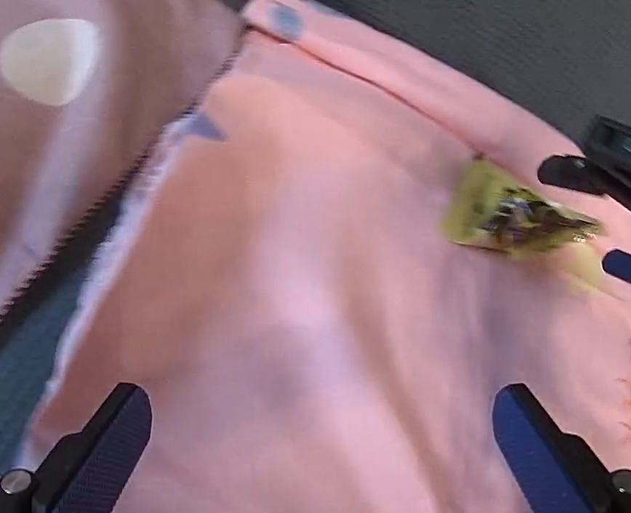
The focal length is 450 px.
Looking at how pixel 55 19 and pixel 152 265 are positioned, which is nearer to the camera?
pixel 152 265

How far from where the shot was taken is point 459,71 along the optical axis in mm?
327

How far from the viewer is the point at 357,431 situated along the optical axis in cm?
18.3

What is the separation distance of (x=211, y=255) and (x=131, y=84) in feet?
0.374

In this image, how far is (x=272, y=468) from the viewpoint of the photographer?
16.3 cm

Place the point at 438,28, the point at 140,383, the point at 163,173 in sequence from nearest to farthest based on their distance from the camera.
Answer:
1. the point at 140,383
2. the point at 163,173
3. the point at 438,28

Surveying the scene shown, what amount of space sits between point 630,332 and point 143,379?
367mm

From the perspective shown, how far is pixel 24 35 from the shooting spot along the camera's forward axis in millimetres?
202

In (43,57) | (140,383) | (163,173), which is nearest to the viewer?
(140,383)

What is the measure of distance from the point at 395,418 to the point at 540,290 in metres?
0.160

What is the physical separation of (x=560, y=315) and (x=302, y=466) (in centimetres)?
21.7

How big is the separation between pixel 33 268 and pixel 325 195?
153mm

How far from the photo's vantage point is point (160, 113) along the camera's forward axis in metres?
0.237

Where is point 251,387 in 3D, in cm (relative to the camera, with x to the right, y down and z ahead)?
(-2.7, 5.4, 17.7)

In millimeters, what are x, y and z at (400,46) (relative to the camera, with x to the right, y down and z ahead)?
(66, -167, 321)

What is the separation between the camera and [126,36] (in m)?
0.229

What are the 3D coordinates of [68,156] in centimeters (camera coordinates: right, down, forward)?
(-12.1, -4.9, 19.2)

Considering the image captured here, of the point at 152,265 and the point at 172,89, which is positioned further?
the point at 172,89

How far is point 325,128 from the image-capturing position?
25.4cm

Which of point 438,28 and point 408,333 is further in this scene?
point 438,28

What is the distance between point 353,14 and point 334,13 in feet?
0.080

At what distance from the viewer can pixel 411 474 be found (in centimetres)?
18.1

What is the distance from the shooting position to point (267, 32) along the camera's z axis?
30.9cm
